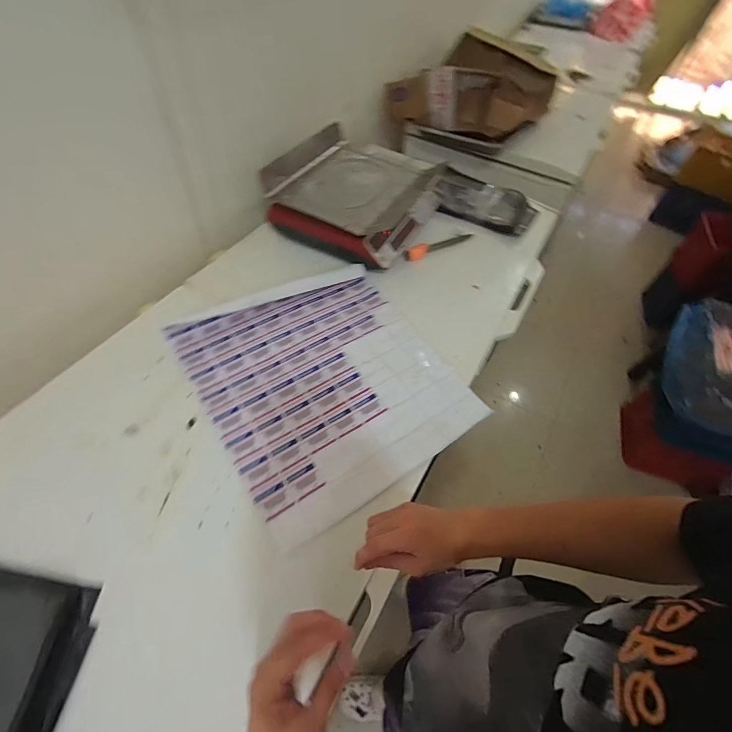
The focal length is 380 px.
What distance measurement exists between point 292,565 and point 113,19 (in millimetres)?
873

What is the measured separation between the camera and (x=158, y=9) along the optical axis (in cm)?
62.4

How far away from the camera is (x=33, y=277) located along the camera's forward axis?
2.207 feet

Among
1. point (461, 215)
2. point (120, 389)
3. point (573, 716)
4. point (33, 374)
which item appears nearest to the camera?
point (573, 716)

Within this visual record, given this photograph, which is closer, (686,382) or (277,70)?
(277,70)

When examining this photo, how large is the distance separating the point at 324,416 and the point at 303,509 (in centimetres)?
16.2

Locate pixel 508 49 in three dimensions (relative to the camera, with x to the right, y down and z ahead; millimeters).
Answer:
(514, -1139, 1383)

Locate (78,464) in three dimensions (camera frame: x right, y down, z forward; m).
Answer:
(-0.448, 0.154, 0.598)

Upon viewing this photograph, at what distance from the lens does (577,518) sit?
424 millimetres

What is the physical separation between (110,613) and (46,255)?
0.588 meters

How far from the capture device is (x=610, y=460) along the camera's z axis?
1568 mm

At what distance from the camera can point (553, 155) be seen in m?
1.288

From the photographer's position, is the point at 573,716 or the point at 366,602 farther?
the point at 366,602

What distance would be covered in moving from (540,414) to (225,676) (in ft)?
5.315

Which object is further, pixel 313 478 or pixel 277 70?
pixel 277 70

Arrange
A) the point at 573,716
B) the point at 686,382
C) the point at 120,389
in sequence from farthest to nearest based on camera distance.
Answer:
the point at 686,382 → the point at 120,389 → the point at 573,716

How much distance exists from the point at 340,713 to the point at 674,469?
1.609 m

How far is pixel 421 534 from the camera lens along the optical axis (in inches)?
17.98

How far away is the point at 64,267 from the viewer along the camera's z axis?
2.306 ft

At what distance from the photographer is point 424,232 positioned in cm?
97.6

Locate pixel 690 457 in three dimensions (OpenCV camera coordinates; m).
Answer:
(1.306, 0.368, 1.548)

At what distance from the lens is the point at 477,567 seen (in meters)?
0.713

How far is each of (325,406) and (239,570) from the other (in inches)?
11.16
